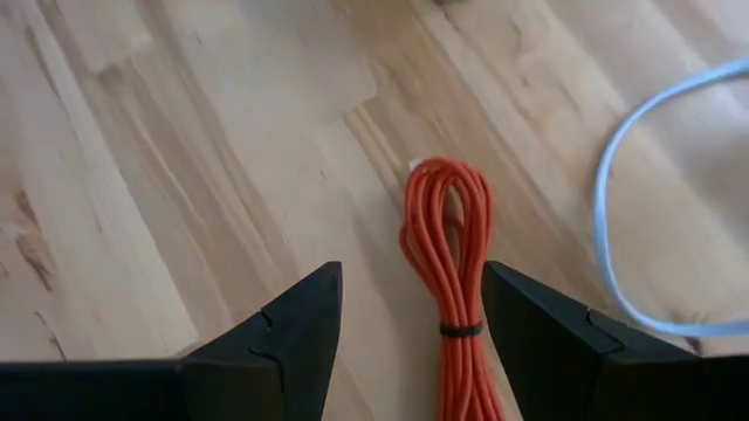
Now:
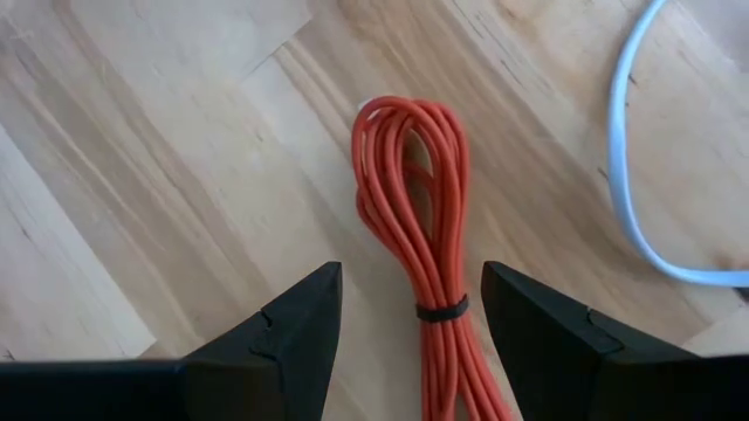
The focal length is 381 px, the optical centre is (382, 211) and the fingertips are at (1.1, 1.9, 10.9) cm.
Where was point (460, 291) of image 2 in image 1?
[479, 313]
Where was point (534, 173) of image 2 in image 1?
[537, 231]
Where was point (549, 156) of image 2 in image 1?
[549, 220]
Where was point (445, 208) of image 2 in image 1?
[473, 247]
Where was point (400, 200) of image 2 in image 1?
[439, 235]
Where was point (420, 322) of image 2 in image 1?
[441, 337]
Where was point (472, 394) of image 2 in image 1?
[480, 403]
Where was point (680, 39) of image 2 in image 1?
[643, 148]
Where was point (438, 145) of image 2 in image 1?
[472, 197]
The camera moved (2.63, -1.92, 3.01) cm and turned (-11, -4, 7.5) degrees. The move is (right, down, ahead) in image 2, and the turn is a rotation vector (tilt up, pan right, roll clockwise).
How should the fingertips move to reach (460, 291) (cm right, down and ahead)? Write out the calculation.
In image 1: (479, 313)
Lens distortion: small
With the camera's turn undone = (479, 313) rotated by (11, 4, -7.5) degrees = (512, 224)
Parallax in y = 224 - 291 = -67 px
Pixels from centre = 224 - 211 = 13 px
Depth = (focal length · move down - pixels from centre · move ahead) / parallax = (381 · (-1.92) - 13 · 3.01) / (-67) = (-731.52 - 39.13) / (-67) = -770.65 / (-67) = 11.5 cm
Right of the camera = (x - centre x) · depth / focal length = (460 - 382) · 11.5 / 381 = 2.4 cm
Down from the camera = (y - centre y) · depth / focal length = (291 - 211) · 11.5 / 381 = 2.4 cm
Offset = (right, down, depth) - fingertips = (2.4, 2.4, 11.5) - (1.1, 1.9, 10.9) = (1.3, 0.5, 0.6) cm
Between the fingers? yes
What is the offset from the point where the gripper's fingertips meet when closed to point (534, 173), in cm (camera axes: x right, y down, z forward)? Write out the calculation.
In image 1: (537, 231)
Lens distortion: small
With the camera's turn undone = (537, 231) rotated by (11, 4, -7.5) degrees = (568, 134)
Parallax in y = 134 - 173 = -39 px
Pixels from centre = 134 - 211 = -77 px
Depth = (focal length · move down - pixels from centre · move ahead) / parallax = (381 · (-1.92) - (-77) · 3.01) / (-39) = (-731.52 - (-231.77)) / (-39) = -499.75 / (-39) = 12.8 cm
Right of the camera = (x - centre x) · depth / focal length = (534 - 382) · 12.8 / 381 = 5.1 cm
Down from the camera = (y - centre y) · depth / focal length = (173 - 211) · 12.8 / 381 = -1.3 cm
Offset = (right, down, depth) - fingertips = (5.1, -1.3, 12.8) - (1.1, 1.9, 10.9) = (4.0, -3.2, 1.9) cm
Between the fingers? no
